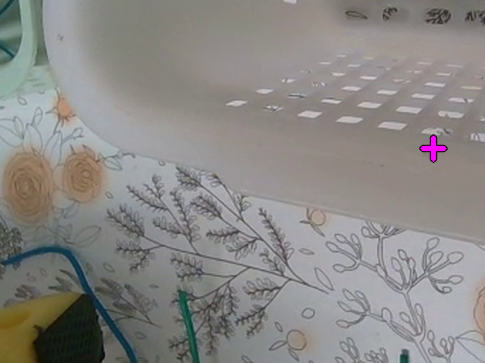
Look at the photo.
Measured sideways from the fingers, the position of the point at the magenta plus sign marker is 21 mm right.
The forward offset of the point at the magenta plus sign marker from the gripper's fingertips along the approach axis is 27 mm.
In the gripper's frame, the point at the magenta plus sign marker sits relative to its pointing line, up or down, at 17 mm up.
